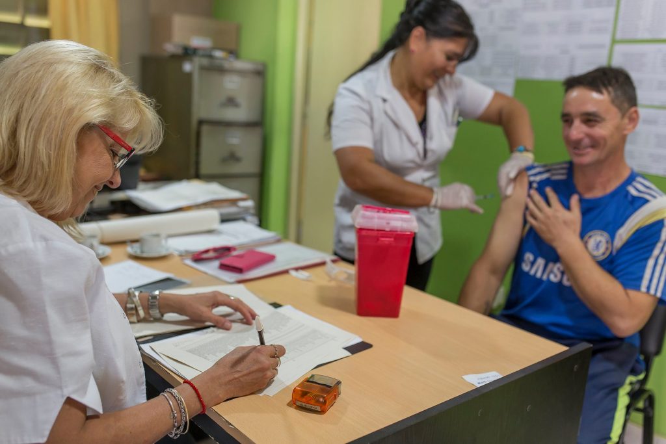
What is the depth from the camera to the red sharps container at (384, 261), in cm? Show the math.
Edge pixels: (385, 207), (378, 317)
True size parallel to the image plane: about 27.0 cm
Size in pixels = sqrt((385 - 378)^2 + (317 - 207)^2) = 110 px
Focal length: about 600 px
Distance from the camera = focal length * true size / size in pixels = 600 * 27.0 / 110 = 147.3 cm
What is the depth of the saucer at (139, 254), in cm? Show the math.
Edge pixels: (126, 248), (171, 253)
True size parallel to the image plane: about 14.2 cm
Size in pixels = sqrt((171 - 126)^2 + (253 - 248)^2) = 45 px
Distance from the camera = focal length * true size / size in pixels = 600 * 14.2 / 45 = 189.3 cm
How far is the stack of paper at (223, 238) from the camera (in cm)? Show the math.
Edge pixels: (167, 245), (274, 232)
True size parallel to the image plane: about 37.9 cm
Size in pixels = sqrt((274 - 167)^2 + (245 - 232)^2) = 108 px
Distance from the camera = focal length * true size / size in pixels = 600 * 37.9 / 108 = 210.6 cm
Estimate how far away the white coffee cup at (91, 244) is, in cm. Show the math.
Edge pixels: (83, 236), (97, 255)
True size parallel to the image plane: about 7.2 cm
Size in pixels = sqrt((97 - 83)^2 + (255 - 236)^2) = 24 px
Distance from the camera = focal length * true size / size in pixels = 600 * 7.2 / 24 = 180.0 cm
